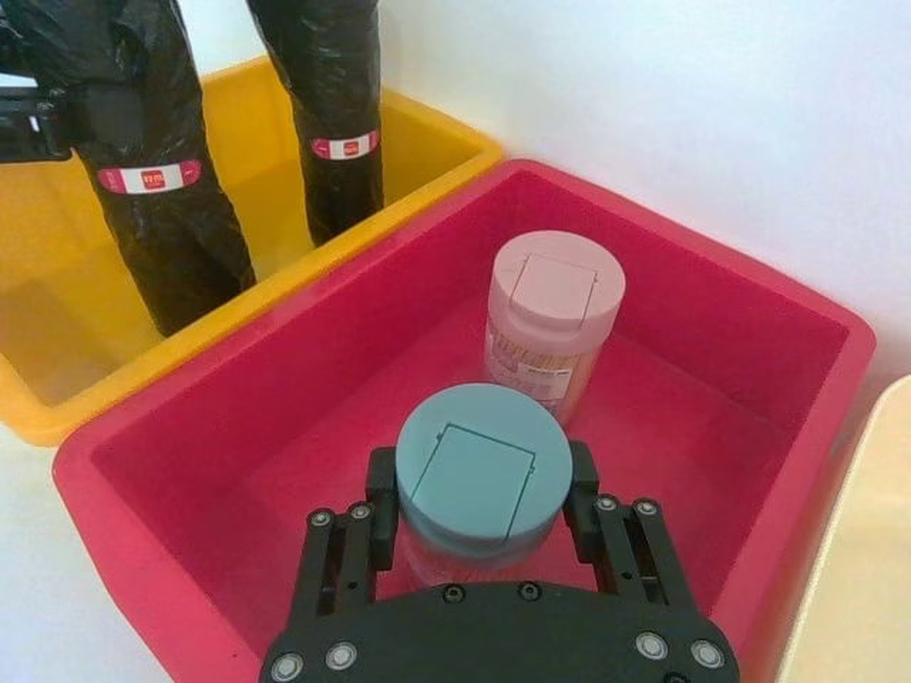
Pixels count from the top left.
How wide do my fingers need to spread to hold the grey-blue lid? No need to be exact. Don't use digits. Forty-seven millimetres.
